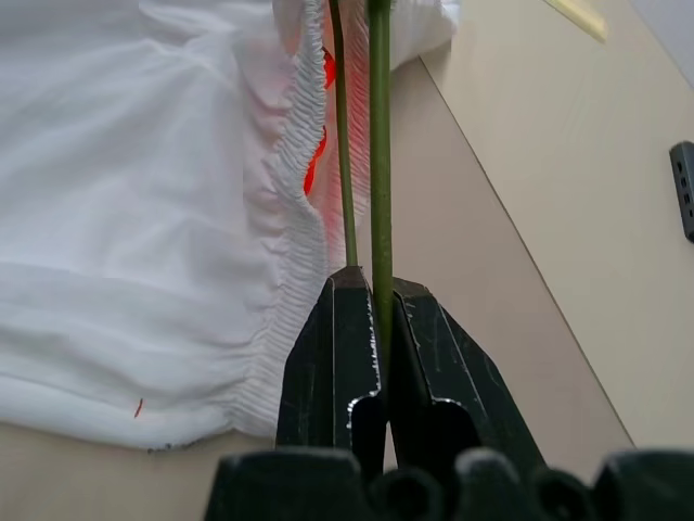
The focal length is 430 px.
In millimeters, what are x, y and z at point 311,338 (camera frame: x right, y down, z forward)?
(-5, 13, 69)

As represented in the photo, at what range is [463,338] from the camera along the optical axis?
2.71 inches

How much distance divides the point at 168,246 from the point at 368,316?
0.134 metres

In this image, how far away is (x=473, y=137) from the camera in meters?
0.292

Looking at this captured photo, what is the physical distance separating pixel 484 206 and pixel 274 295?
17.1 cm

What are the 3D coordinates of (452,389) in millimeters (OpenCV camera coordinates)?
(16, 18, 61)

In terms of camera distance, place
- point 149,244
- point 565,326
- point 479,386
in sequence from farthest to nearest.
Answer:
point 565,326 > point 149,244 > point 479,386

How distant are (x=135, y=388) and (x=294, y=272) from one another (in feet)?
0.227

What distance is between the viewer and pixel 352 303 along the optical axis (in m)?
0.073

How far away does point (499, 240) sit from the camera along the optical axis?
0.887 feet

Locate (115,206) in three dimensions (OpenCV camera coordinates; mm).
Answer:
(-99, -23, 186)

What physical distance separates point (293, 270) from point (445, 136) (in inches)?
7.08

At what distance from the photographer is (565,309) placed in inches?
10.43

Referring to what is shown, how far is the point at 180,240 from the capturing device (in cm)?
18.1

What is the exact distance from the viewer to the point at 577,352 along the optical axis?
0.848 feet

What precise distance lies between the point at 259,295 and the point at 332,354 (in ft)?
0.354

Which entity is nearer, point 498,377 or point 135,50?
point 498,377

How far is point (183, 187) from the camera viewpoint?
195 millimetres

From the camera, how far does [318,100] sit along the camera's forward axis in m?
0.131

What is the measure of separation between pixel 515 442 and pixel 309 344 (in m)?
0.032

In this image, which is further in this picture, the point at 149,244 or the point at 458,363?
the point at 149,244

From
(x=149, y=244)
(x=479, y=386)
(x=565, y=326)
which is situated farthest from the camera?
(x=565, y=326)

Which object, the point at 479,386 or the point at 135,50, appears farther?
the point at 135,50
